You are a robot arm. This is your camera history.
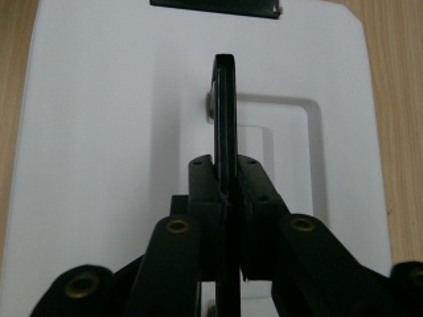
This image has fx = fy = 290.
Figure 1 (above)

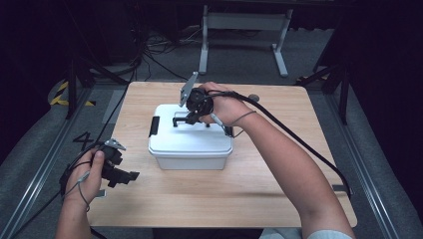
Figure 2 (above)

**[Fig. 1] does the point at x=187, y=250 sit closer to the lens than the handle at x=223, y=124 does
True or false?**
true

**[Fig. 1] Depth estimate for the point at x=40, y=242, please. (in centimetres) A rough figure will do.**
roughly 13cm

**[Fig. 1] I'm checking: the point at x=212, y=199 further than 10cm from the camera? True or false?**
false

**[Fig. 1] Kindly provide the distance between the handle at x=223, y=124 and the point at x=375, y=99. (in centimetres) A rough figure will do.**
roughly 30cm

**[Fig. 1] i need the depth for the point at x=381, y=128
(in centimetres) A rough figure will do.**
roughly 33cm

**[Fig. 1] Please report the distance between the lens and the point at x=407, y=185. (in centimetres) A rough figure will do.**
roughly 32cm

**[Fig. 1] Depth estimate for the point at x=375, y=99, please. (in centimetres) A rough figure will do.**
roughly 33cm

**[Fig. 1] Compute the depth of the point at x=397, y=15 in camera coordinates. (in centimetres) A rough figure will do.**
roughly 36cm

